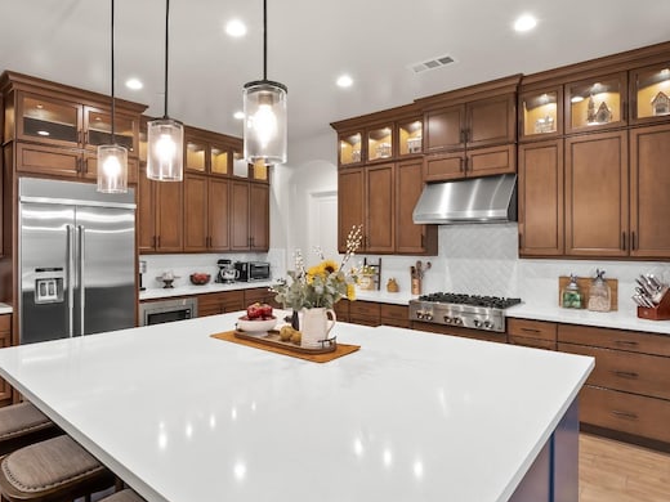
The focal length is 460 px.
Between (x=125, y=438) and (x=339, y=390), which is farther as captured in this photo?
(x=339, y=390)

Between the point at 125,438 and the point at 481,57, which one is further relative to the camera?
the point at 481,57

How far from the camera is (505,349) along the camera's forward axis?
2203 millimetres

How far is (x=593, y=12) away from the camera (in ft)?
8.90

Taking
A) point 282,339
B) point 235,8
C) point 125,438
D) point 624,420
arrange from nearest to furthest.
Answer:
point 125,438, point 282,339, point 235,8, point 624,420

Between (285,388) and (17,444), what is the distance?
1.14 meters

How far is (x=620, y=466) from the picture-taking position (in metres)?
2.95

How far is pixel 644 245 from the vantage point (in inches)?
133

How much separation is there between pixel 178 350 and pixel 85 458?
62 centimetres

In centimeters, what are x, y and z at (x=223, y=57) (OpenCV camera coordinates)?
(-80, -138, 320)

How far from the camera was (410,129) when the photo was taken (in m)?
4.62

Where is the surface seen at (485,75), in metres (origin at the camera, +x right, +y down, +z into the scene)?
(1.19, -1.40, 3.71)

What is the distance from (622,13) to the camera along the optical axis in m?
2.74

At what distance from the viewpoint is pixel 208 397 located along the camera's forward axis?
1.43 m

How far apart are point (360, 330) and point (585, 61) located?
8.74ft

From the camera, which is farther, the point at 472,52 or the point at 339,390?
the point at 472,52

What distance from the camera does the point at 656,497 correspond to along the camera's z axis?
8.58ft

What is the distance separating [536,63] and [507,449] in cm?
322

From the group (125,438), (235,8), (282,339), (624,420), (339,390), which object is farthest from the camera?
(624,420)

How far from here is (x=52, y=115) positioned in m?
3.74

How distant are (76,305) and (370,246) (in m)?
2.81

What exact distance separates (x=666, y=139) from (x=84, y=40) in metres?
4.00

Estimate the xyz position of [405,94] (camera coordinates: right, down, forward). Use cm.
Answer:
(63, -142, 419)
